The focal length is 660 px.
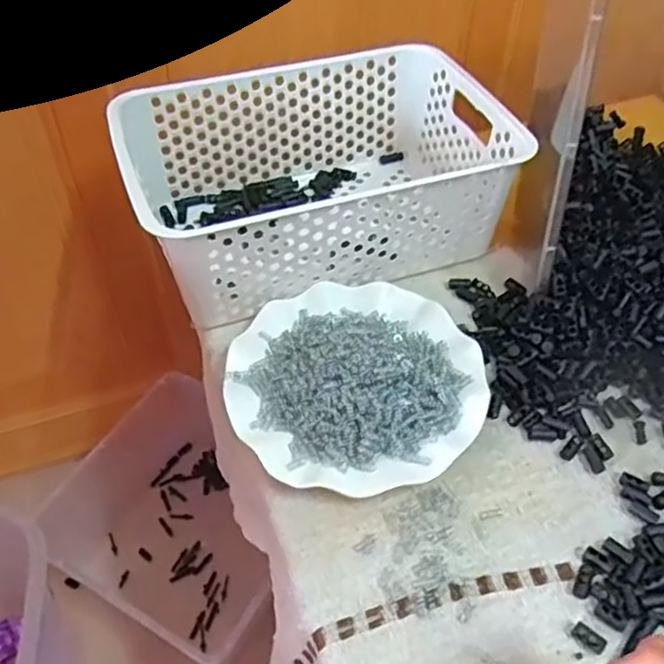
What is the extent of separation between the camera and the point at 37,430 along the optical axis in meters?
0.93

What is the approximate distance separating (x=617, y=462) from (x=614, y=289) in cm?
13.1

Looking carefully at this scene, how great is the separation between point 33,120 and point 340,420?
432mm

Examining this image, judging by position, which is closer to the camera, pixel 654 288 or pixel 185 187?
pixel 654 288

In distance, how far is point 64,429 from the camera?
0.95 metres

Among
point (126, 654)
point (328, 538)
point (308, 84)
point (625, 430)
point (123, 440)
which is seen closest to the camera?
point (328, 538)

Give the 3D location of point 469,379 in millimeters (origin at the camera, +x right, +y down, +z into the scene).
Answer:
(99, 34, 479)

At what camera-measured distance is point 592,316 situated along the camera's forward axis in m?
0.50

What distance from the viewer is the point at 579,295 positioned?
0.50 m

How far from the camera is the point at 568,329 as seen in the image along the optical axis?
49.8 centimetres

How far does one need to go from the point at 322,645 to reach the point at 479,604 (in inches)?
3.73

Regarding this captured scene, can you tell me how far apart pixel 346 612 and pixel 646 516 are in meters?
0.20

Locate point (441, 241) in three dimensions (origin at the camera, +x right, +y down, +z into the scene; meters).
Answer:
(0.092, -0.076, 0.556)

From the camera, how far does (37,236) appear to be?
2.361 feet

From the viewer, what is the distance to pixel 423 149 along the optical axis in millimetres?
675

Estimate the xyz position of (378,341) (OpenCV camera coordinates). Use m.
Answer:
(0.032, 0.006, 0.459)

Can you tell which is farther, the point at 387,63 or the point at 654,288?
the point at 387,63

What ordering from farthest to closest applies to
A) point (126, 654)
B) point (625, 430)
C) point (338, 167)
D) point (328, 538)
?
1. point (126, 654)
2. point (338, 167)
3. point (625, 430)
4. point (328, 538)

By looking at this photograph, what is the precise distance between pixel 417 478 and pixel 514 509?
0.219ft

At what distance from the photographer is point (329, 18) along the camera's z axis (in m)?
0.69

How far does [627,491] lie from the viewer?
0.44 meters

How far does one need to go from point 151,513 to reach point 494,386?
63.6cm

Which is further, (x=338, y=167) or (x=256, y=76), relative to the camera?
(x=338, y=167)
